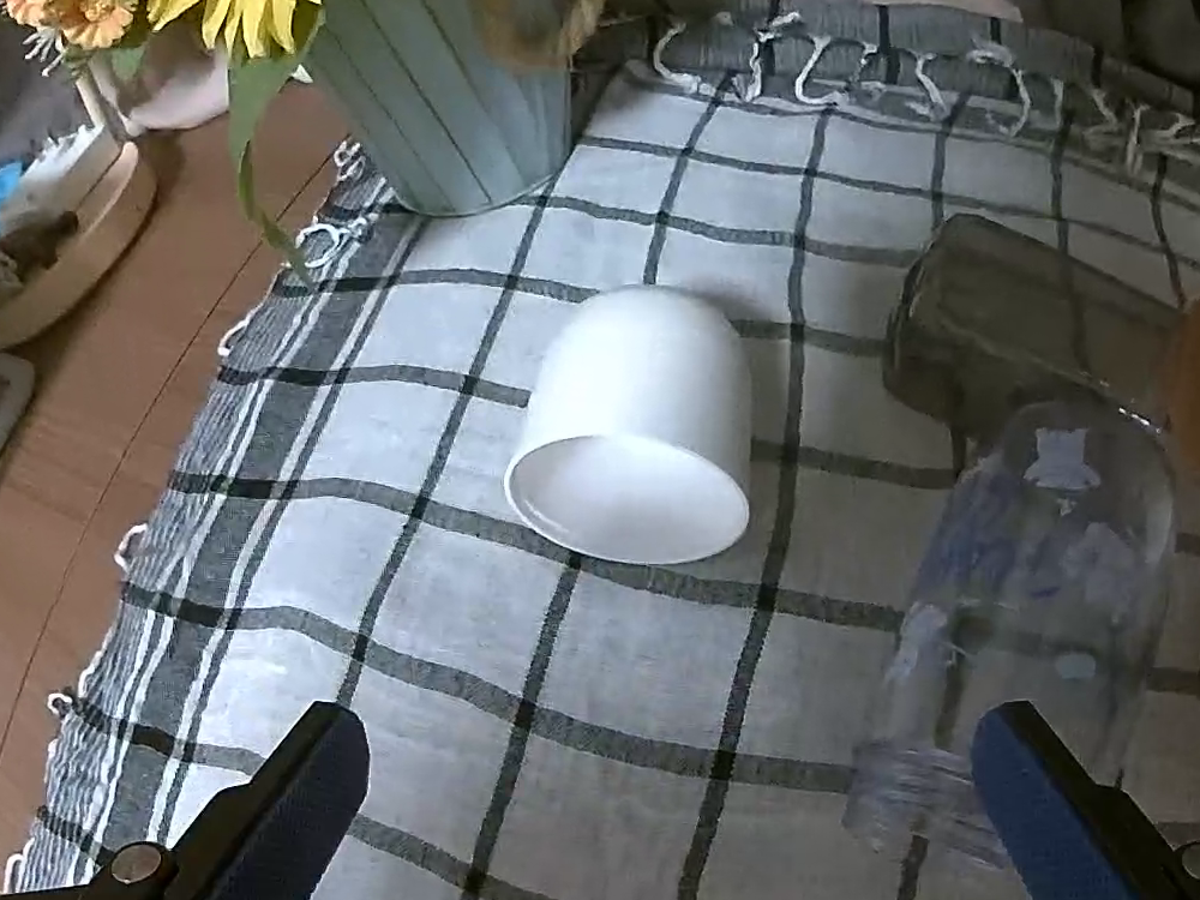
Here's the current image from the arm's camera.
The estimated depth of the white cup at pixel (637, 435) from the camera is 17.9 centimetres.
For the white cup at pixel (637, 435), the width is 6.2 centimetres.
